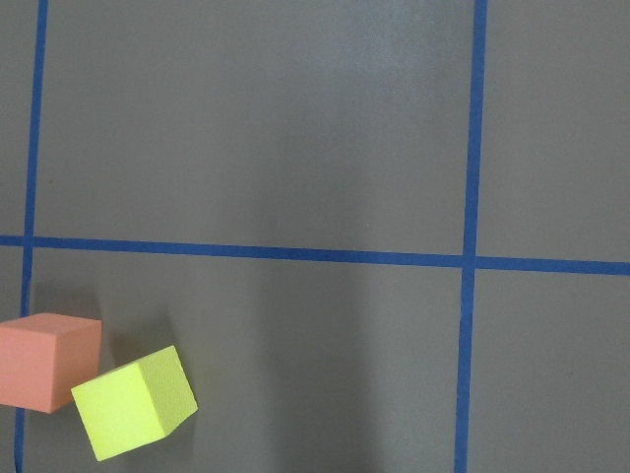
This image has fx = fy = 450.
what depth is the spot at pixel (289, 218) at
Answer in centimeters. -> 39.2 centimeters
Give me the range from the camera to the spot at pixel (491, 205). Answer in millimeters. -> 367 millimeters
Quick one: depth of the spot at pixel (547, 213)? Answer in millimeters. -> 360 millimeters
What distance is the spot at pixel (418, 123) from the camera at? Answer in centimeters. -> 37.6 centimeters
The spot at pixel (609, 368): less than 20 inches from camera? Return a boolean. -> true
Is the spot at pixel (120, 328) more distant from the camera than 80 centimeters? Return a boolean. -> false
